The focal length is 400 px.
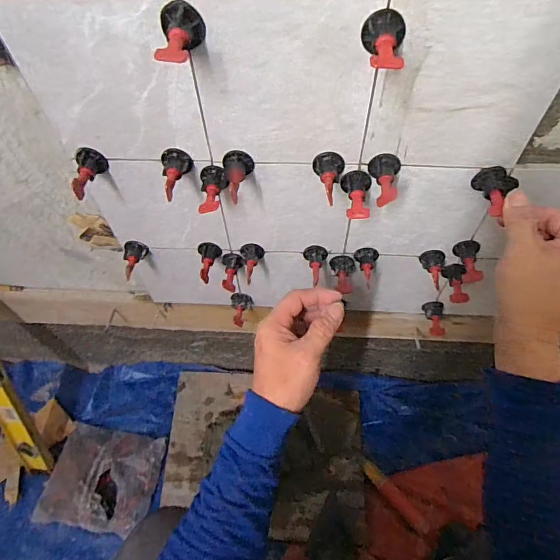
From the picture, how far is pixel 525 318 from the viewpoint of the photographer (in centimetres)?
33.0

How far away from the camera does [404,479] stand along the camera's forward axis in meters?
0.841

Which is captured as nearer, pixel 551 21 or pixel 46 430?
pixel 551 21

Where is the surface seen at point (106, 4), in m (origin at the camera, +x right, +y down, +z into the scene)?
(-0.127, -0.201, 0.292)

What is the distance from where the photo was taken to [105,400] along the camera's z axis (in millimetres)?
960

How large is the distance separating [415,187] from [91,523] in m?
0.871

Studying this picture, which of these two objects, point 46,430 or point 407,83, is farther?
point 46,430

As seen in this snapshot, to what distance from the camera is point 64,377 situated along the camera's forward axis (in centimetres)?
100.7

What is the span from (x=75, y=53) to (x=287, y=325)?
0.296m

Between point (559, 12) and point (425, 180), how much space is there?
0.166 m

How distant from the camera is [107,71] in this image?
339mm

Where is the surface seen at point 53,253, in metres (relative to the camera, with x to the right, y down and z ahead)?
(-0.348, -0.041, 0.614)

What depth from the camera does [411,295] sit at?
2.033 feet

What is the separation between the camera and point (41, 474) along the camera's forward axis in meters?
0.866

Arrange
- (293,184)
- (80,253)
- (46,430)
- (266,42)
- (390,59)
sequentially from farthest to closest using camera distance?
(46,430) > (80,253) > (293,184) > (266,42) > (390,59)

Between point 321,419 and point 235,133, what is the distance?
26.80 inches

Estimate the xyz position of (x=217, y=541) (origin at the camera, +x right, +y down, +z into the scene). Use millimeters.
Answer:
(-54, 225, 344)

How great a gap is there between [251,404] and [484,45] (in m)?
0.351

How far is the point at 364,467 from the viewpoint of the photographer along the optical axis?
33.44 inches

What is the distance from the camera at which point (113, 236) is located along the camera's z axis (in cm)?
53.7

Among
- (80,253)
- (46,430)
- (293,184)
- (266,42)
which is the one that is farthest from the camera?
(46,430)

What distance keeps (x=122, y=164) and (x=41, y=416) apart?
31.00 inches

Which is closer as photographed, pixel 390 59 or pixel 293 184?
pixel 390 59
